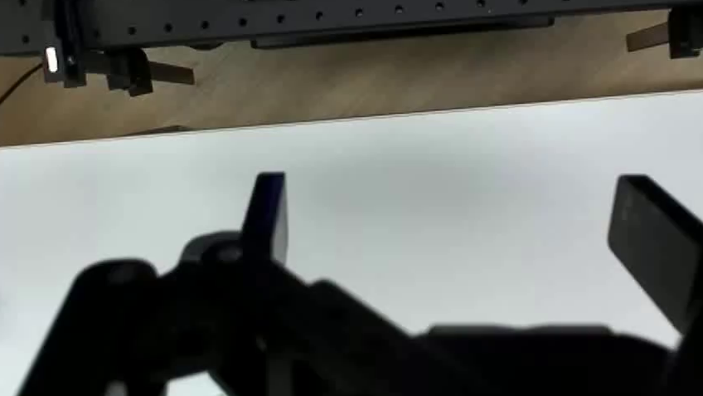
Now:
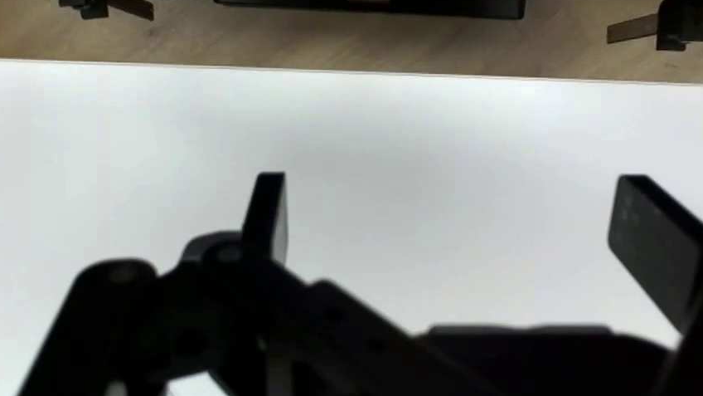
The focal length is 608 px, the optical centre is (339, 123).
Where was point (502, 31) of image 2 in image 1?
[535, 40]
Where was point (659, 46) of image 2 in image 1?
[673, 54]
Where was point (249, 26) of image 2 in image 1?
[288, 65]
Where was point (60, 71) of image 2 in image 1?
[116, 147]
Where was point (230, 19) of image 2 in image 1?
[270, 61]
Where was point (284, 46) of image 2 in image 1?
[323, 80]
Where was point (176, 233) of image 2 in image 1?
hidden
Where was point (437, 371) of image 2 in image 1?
on the gripper
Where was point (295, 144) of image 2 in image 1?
[332, 190]
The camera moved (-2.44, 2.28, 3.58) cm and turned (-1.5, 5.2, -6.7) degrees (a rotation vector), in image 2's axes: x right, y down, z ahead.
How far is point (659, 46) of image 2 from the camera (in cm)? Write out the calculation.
Same point in image 1: (673, 54)
Lens distortion: small
Corrected for the turn = (673, 54) rotated by (1.5, -5.2, 6.7) degrees = (612, 76)
Shift in x = 612 - 659 = -47 px
Pixels from centre = 612 - 339 = 273 px
Depth = (focal length × move right - pixels from centre × move ahead) / shift = (608 × (-2.44) - 273 × 3.58) / (-47) = (-1483.52 - 977.34) / (-47) = -2460.86 / (-47) = 52.4 cm
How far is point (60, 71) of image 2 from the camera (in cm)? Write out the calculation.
Same point in image 1: (116, 147)
Lens distortion: small
Corrected for the turn = (116, 147) rotated by (1.5, -5.2, 6.7) degrees = (51, 101)
Shift in y = 101 - 71 = 30 px
Pixels from centre = 101 - 123 = -22 px
Depth = (focal length × move down - pixels from centre × move ahead) / shift = (608 × 2.28 - (-22) × 3.58) / 30 = (1386.24 - (-78.76)) / 30 = 1465 / 30 = 48.8 cm
